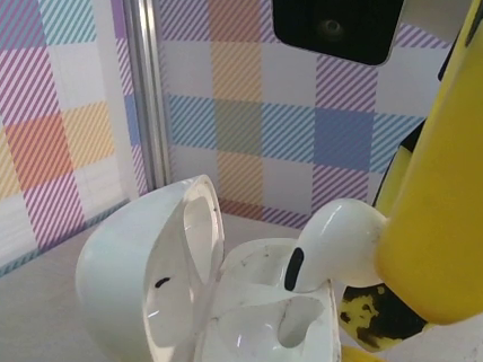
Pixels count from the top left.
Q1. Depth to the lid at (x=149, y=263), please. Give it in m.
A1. 0.057 m

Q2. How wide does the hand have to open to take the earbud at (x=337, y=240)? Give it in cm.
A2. 1.3 cm

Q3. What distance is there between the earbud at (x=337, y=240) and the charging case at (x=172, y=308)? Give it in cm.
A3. 2.8 cm

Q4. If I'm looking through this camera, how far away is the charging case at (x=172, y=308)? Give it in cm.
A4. 6.5 cm

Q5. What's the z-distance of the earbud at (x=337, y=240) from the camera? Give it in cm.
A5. 7.2 cm

